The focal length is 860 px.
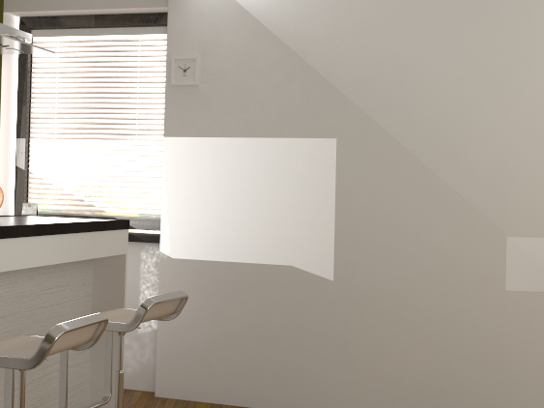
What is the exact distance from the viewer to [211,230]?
5.28m

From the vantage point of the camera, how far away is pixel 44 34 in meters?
5.88

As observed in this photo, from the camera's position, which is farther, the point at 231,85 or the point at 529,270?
the point at 231,85

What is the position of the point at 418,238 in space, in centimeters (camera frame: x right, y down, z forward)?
(84, 20, 497)

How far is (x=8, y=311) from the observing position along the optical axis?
4030 mm

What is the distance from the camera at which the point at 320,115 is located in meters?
5.11

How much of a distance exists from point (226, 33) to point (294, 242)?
134 cm

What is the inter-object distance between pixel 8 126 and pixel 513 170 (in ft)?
11.0

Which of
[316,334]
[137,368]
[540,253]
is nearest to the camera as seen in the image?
[540,253]

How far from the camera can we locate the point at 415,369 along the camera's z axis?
16.3 feet

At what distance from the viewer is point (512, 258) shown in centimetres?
485

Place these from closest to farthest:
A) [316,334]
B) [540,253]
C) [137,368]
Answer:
[540,253] → [316,334] → [137,368]

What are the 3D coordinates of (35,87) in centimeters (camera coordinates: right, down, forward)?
(-166, -81, 592)

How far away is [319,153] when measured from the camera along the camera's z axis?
5.11 meters

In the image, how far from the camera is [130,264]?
5.54 m

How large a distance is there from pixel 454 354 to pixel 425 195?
3.00ft

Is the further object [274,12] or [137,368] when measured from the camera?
[137,368]

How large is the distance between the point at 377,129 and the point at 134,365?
7.15 feet

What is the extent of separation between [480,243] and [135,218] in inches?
88.1

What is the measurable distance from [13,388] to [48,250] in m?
0.89

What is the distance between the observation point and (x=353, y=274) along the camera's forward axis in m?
5.07

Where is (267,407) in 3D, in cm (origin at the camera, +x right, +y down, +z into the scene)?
(-3, 124, 520)
